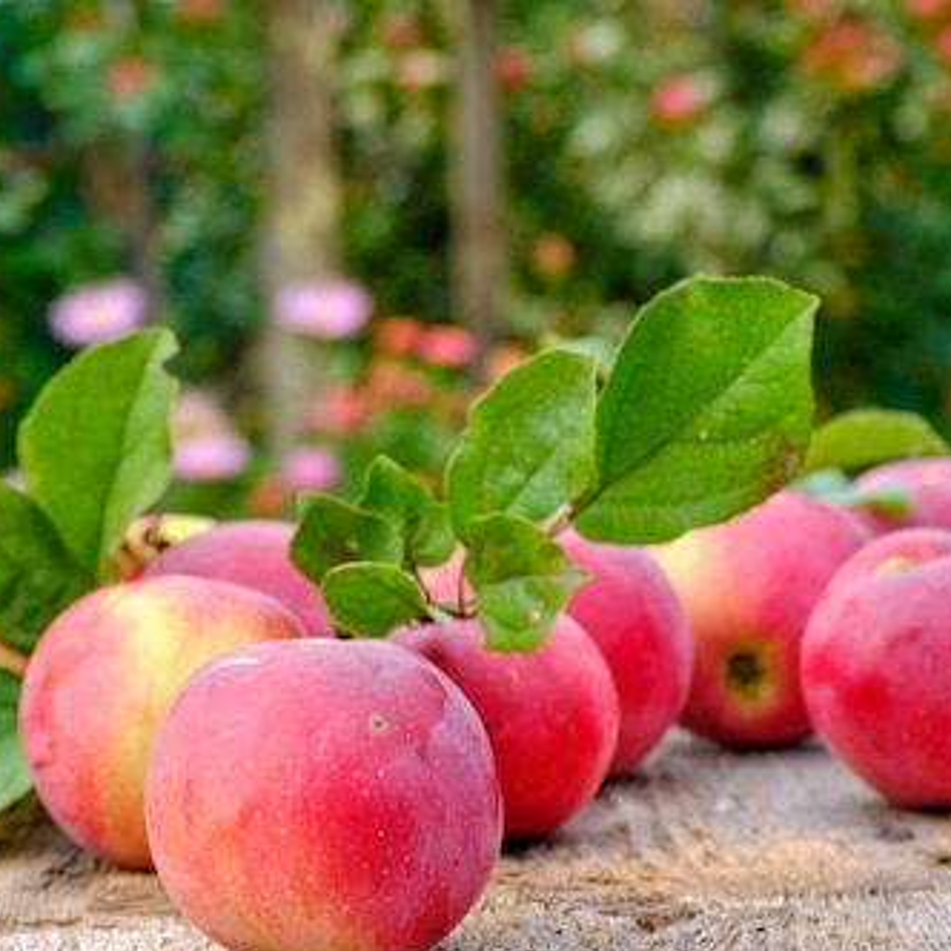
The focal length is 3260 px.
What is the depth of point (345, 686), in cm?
65.3
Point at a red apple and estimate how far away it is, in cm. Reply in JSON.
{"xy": [325, 803], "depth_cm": 64.2}
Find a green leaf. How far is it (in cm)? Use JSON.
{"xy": [703, 408], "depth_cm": 70.6}
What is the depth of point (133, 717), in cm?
71.9
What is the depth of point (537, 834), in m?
0.755
